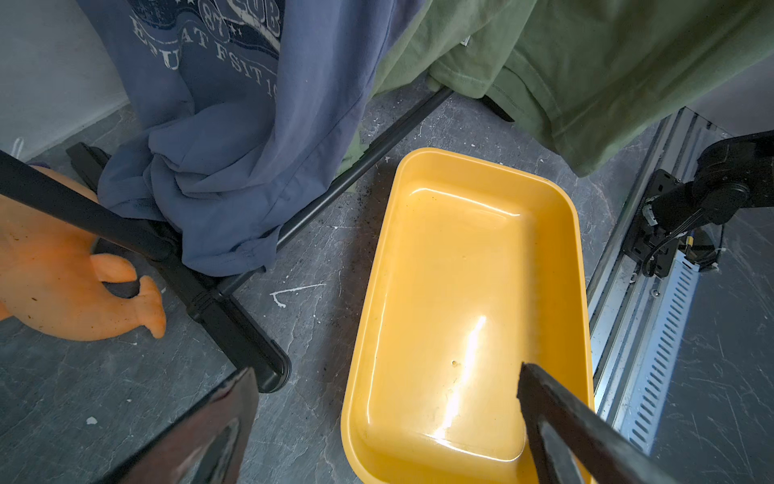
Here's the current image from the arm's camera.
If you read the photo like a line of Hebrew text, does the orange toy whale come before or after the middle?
after
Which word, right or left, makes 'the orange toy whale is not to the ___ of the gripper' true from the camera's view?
right
